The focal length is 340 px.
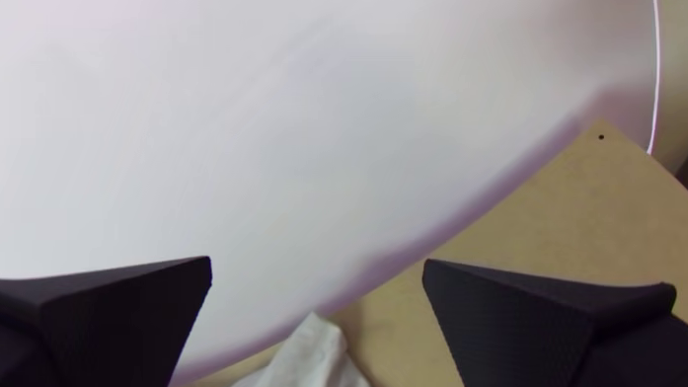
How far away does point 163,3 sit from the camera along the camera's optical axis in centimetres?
16.5

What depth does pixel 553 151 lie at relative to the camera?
330 mm

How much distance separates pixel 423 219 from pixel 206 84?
0.234 meters

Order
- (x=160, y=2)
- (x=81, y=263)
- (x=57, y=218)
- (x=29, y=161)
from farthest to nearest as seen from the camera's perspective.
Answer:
(x=81, y=263) → (x=57, y=218) → (x=29, y=161) → (x=160, y=2)

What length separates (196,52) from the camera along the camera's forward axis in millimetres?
189

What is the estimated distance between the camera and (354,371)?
28.8 centimetres

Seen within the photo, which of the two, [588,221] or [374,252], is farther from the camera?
[374,252]

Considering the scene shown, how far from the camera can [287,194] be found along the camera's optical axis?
0.273 metres

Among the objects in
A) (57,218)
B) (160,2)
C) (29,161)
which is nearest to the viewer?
(160,2)

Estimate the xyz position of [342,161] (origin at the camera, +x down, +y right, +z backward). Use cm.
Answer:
(-2.5, -0.2, -26.9)

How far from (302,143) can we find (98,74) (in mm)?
161

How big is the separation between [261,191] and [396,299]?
163 mm

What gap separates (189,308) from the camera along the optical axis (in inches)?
3.31

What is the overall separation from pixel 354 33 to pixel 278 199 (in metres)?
0.143

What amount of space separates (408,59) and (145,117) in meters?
0.194

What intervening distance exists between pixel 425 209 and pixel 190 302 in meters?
0.270

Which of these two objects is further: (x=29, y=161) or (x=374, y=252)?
(x=374, y=252)

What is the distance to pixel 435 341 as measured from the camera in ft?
0.869

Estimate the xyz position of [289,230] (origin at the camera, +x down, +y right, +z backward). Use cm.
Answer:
(3.3, -4.7, -29.5)

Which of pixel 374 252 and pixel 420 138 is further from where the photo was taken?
pixel 374 252

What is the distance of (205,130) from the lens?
22.1cm

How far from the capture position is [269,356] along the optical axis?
352mm

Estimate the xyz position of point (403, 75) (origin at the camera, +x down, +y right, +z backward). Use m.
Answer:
(-0.087, 0.045, -0.240)
